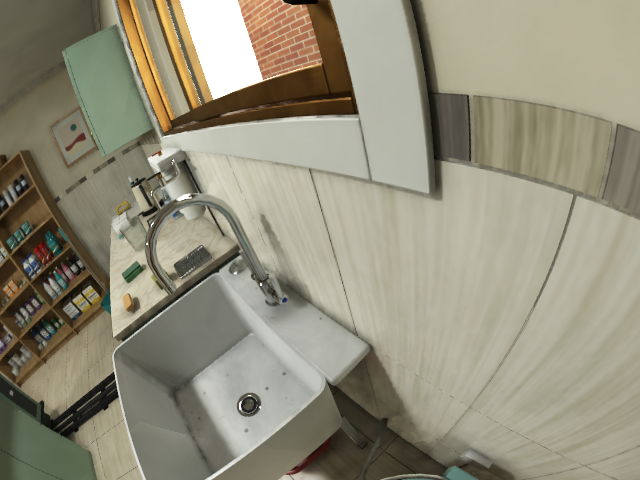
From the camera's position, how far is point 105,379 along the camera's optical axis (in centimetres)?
147.7

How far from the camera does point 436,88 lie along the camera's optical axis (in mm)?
154

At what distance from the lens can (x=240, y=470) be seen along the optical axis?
0.383 metres

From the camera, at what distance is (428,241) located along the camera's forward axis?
24.5cm

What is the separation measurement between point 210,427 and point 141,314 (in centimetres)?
44.6

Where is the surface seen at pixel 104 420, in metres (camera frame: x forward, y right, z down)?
(1.206, -1.610, 1.348)

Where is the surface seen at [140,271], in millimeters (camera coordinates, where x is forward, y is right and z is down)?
(938, -747, 131)

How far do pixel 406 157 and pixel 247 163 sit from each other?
33.9 centimetres

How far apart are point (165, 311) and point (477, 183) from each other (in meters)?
0.890

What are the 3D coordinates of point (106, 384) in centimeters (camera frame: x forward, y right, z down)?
(146.2, -173.9, 117.7)

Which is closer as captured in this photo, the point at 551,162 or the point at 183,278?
the point at 551,162

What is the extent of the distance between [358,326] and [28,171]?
2997 mm

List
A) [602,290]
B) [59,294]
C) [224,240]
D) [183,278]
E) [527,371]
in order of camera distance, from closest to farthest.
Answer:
[602,290] < [527,371] < [183,278] < [224,240] < [59,294]

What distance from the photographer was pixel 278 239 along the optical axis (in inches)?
22.20

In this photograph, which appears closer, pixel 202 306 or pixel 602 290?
pixel 602 290

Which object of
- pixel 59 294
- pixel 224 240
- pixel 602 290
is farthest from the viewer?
pixel 59 294

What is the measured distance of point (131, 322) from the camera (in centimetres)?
71.0

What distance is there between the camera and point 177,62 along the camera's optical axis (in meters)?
0.479

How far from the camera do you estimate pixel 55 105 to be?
1.497 meters

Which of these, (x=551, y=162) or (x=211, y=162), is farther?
(x=211, y=162)

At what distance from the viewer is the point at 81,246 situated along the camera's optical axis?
6.864ft

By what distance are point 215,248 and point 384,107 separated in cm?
87.2

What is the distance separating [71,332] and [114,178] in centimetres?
186.0
